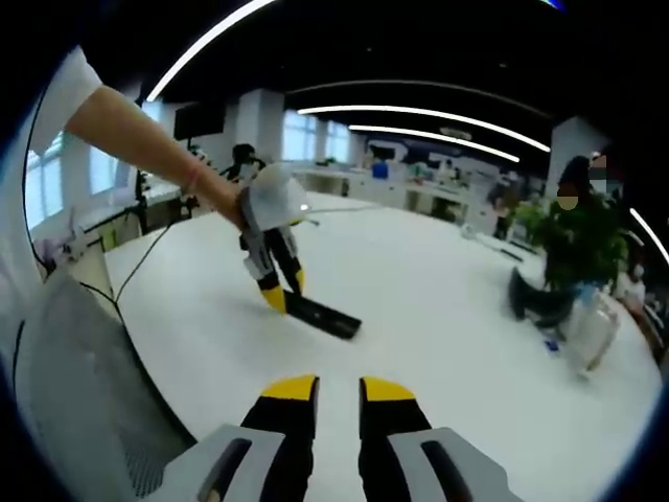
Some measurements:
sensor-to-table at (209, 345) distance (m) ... 0.247
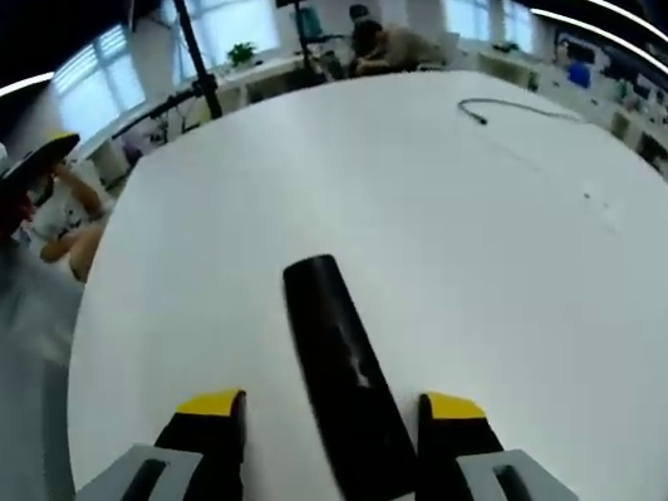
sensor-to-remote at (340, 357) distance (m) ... 0.124
